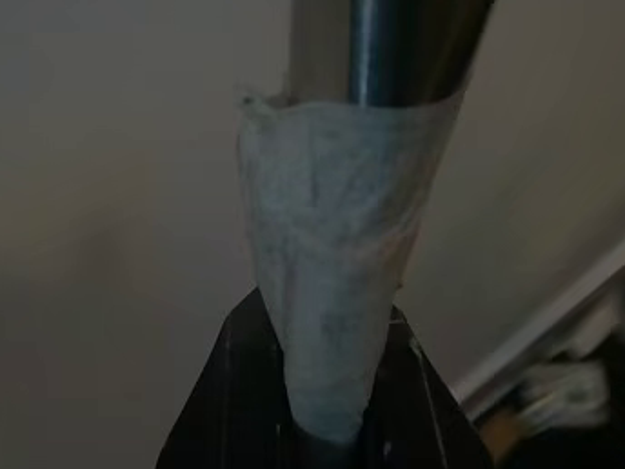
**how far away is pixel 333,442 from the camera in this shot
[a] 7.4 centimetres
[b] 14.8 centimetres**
[a]

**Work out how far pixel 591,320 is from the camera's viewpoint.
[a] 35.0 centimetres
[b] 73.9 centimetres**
[b]

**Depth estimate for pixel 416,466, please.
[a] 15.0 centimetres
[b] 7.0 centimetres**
[b]

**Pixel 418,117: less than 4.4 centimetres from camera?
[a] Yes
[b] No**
[b]

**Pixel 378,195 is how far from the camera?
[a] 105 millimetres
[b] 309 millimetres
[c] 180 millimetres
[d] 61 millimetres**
[d]

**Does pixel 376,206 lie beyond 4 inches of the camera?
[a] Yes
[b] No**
[b]

